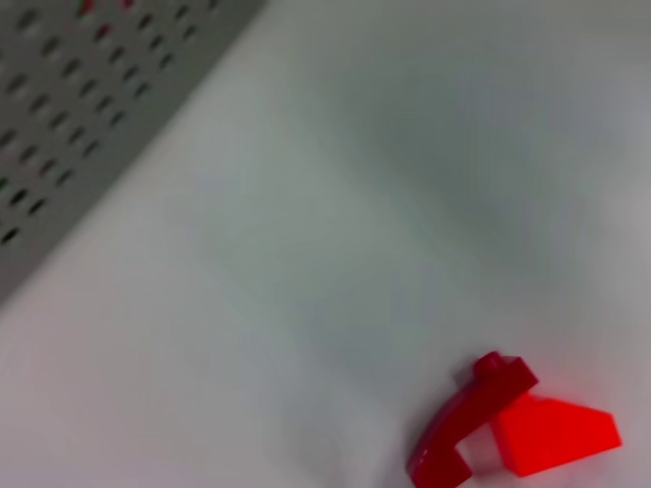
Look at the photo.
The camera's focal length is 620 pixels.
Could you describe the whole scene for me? Two red plastic pieces, which look like toy building bricks, sit close together on a pale, plain surface near the lower right. One is darker and curved with a small stud on its end, while the other is brighter with a slanted side. In the upper left corner there is part of a grey object full of holes, with a little red and green visible there.
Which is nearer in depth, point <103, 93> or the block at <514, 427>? point <103, 93>
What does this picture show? It shows a pale surface with a pair of red toy-like pieces on it and part of a grey perforated object in one corner.
